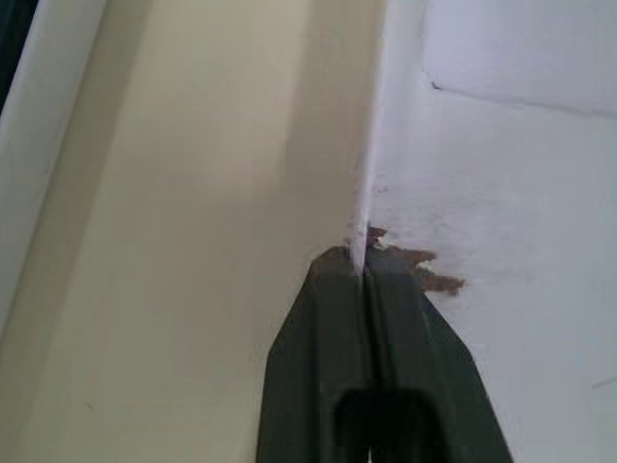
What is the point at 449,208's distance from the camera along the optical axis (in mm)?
111

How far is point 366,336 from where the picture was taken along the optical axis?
6.8 centimetres

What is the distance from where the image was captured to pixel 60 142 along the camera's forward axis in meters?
0.114

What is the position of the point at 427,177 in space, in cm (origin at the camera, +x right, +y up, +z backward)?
(3.2, 1.4, -11.1)

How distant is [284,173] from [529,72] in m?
0.075

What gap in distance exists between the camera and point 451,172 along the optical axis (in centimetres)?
11.2

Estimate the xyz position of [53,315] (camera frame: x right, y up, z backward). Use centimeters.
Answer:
(-6.7, -2.2, -11.1)

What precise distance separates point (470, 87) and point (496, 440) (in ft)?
0.302

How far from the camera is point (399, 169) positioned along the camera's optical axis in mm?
111

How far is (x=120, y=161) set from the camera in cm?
11.6

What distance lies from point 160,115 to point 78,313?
0.192 ft

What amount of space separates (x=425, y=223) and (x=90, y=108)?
3.83 inches

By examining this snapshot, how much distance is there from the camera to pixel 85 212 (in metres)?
0.114

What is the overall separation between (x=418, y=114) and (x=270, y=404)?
86mm

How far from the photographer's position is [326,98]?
4.82 inches

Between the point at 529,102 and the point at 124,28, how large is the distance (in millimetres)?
117

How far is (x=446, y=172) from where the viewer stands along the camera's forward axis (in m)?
0.112

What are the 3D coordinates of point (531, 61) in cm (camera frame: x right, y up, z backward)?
(6.3, 4.8, -11.5)
